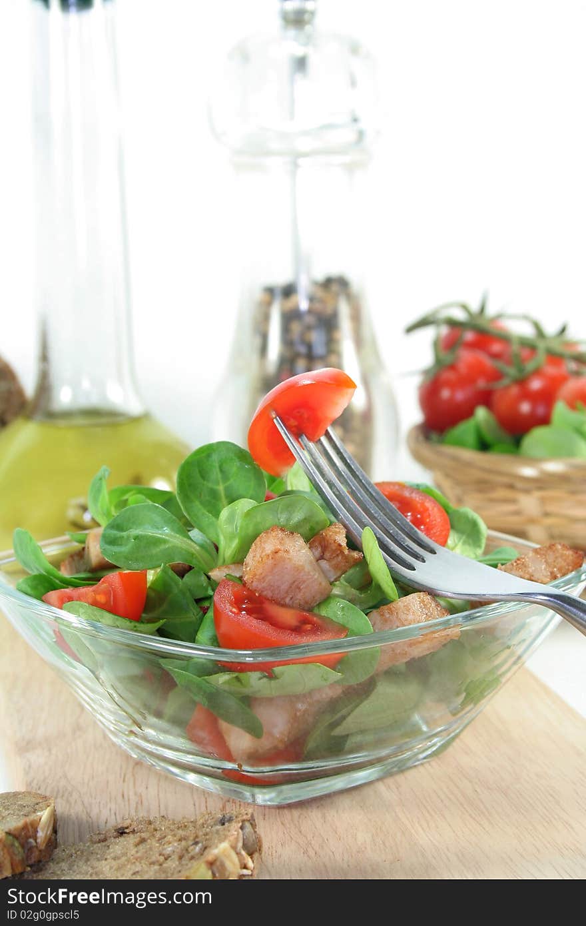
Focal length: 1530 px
the red tomato wedge at (268, 627) depth estimate = 41.0 cm.
the bread slice at (160, 849) depth estimate = 41.0 cm.
straight-line distance the bowl base at (293, 788) to the red tomato wedge at (268, 627) = 5.6 cm.
the fork tine at (341, 498)–the bread slice at (160, 849) distance = 11.4 cm.
distance from camera to the fork tine at (341, 498) = 45.2 cm.
depth at the mixed salad at (273, 596) = 41.6 cm.
